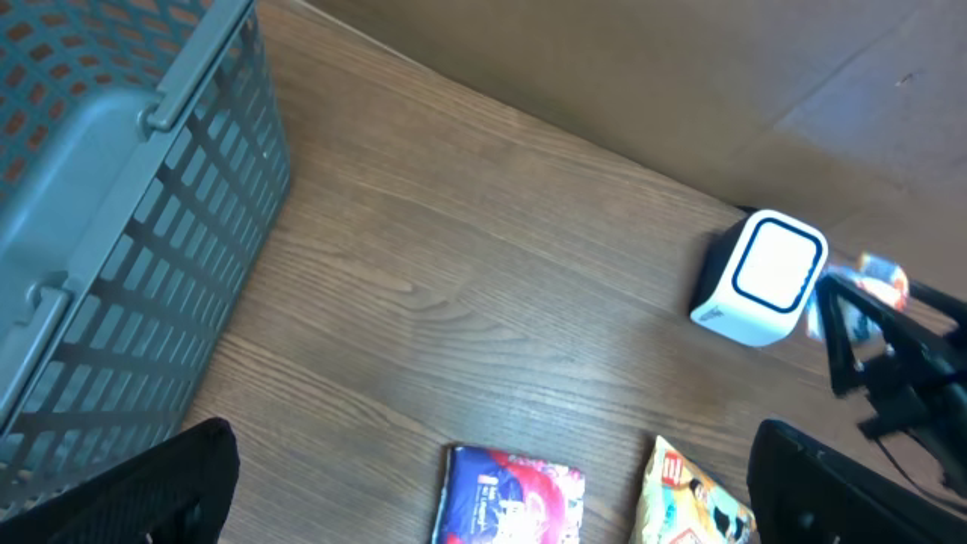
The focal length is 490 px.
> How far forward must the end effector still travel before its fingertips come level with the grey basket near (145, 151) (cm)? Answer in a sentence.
It's 17.9 centimeters.
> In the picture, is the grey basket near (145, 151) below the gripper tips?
No.
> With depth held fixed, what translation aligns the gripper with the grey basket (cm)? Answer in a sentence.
Jog 17.3 centimeters to the left and 1.9 centimeters up.
